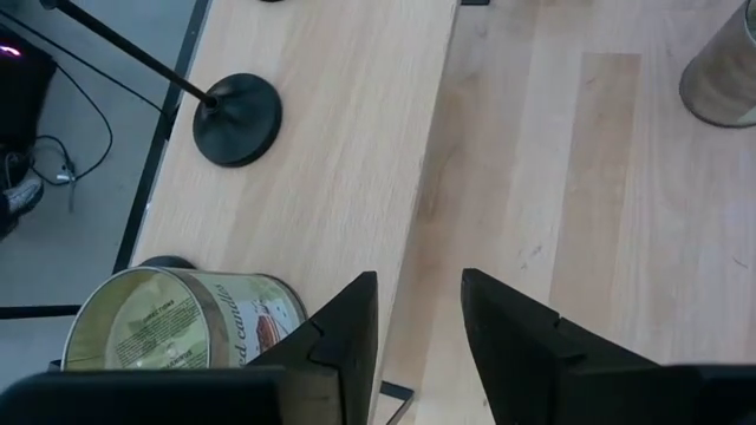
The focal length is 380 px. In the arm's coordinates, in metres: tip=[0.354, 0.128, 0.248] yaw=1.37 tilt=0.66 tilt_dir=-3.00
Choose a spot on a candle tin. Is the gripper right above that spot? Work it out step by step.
Candle tin: pixel (177, 337)
Spot straight below the gripper: (465, 308)
Gap right in the image: about -0.119 m
Gap up in the image: about -0.017 m
Image right, in the arm's axes = (cos(yaw), sin(yaw)) = (cos(1.37), sin(1.37)) = (0.199, 0.980)
Image up, in the arm's axes = (-sin(yaw), cos(yaw)) = (-0.980, 0.199)
Move = gap right * image right + gap up * image up = -0.119 * (0.199, 0.980) + (-0.017) * (-0.980, 0.199) = (-0.007, -0.120) m
Goal = tip + move = (0.354, 0.128) + (-0.007, -0.120) = (0.347, 0.008) m
Length of the move = sqrt((-0.007)^2 + (-0.120)^2) = 0.120 m
Lined up (within 0.02 m)? 0.120 >= 0.02, so no
